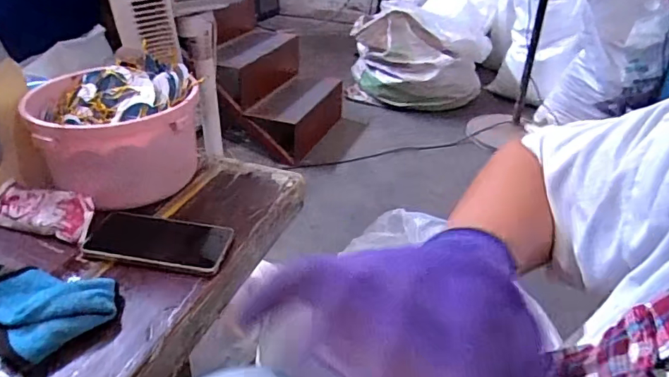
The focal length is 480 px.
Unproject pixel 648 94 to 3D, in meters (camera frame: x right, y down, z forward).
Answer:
(1.409, -0.425, 2.230)

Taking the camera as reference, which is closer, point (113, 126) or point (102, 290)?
point (102, 290)

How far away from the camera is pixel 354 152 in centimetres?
223.3

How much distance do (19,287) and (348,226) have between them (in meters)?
1.57

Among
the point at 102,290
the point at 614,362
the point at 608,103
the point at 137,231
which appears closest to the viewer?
the point at 614,362

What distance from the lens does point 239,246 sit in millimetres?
568

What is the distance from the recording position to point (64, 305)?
0.44 metres

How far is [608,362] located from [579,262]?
111 mm

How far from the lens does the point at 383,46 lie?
2.52 m

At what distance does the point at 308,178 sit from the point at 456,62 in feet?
3.69

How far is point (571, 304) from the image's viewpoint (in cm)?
36.8

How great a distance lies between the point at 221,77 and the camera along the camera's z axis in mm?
2179

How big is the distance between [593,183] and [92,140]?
507 millimetres

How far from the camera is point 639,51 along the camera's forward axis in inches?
84.57

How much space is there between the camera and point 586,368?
0.27 meters

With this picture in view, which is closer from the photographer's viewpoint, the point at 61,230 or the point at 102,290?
the point at 102,290

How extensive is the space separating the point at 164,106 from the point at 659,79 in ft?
7.59

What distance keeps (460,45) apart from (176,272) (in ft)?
7.85

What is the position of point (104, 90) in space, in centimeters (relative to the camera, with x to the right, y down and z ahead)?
(-32.3, -13.7, 63.9)

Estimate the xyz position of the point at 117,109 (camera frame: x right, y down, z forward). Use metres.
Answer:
(-0.286, -0.104, 0.603)

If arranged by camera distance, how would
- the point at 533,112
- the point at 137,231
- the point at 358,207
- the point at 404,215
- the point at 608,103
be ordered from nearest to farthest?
1. the point at 137,231
2. the point at 404,215
3. the point at 358,207
4. the point at 608,103
5. the point at 533,112

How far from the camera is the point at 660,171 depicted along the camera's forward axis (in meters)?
0.27
